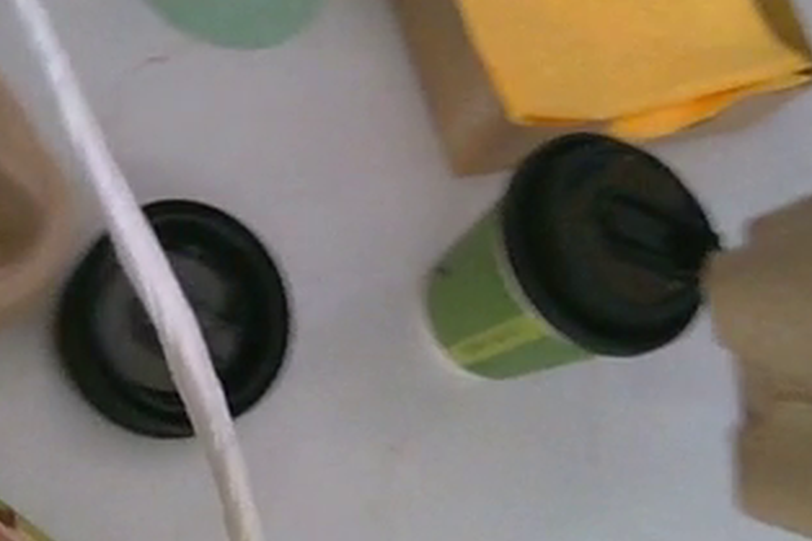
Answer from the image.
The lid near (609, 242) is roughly 8.3 cm across.
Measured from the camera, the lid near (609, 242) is 37.0 cm away.
